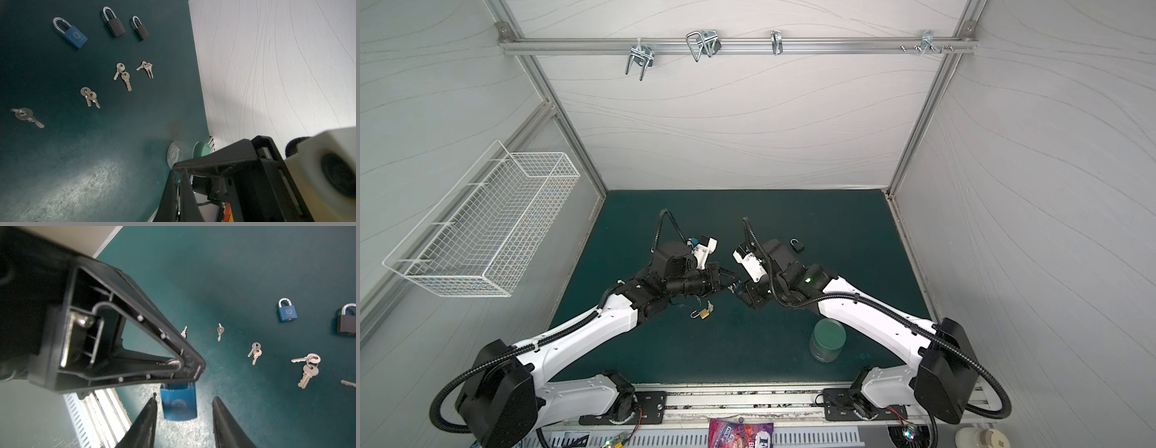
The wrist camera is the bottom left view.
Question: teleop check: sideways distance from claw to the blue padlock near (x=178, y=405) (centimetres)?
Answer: left: 0.3

